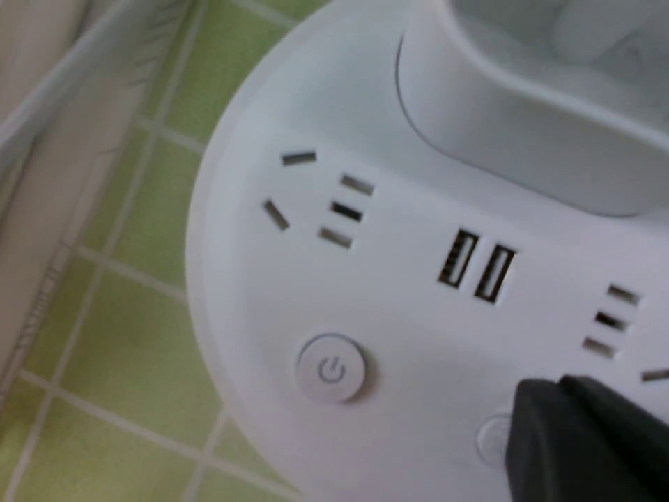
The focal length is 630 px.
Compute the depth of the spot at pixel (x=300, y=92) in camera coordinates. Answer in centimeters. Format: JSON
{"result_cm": 13.9}
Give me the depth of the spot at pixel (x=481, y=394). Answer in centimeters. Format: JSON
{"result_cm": 14.2}
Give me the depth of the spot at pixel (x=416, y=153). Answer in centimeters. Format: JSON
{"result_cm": 13.9}
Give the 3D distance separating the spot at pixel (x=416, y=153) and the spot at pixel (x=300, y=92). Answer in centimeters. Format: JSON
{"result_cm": 2.9}
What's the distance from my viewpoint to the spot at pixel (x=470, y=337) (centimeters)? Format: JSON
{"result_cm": 14.1}
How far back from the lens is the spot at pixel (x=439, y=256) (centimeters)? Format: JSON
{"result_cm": 14.0}
